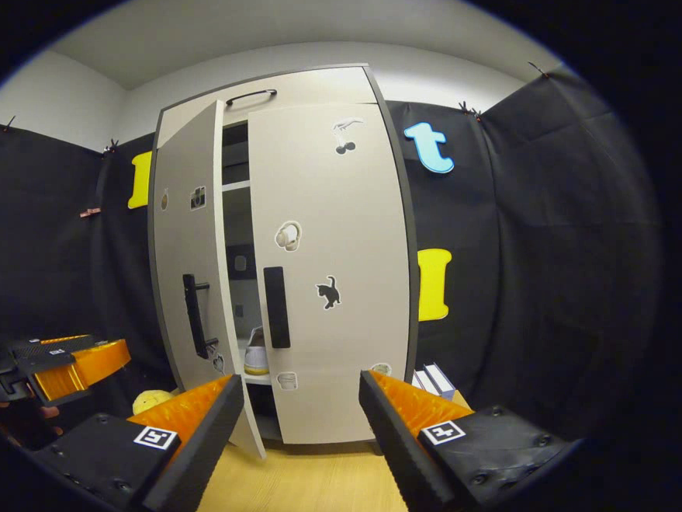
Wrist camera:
Question: Seen from the camera, which is farther off, the cabinet at (x=293, y=88) or the spot at pixel (x=456, y=354)? Format: JSON
Answer: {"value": "spot at pixel (x=456, y=354)"}

Question: From where this photo was taken, how far away is the spot at pixel (x=312, y=247)? Use mm. Format: JSON
Answer: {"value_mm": 413}

Question: Find the depth of the yellowish sole at (x=256, y=371). Use mm. Format: JSON
Answer: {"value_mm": 466}

Question: Where along the depth axis is the spot at pixel (x=296, y=328), counting from the camera? Use mm. Format: JSON
Answer: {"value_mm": 414}

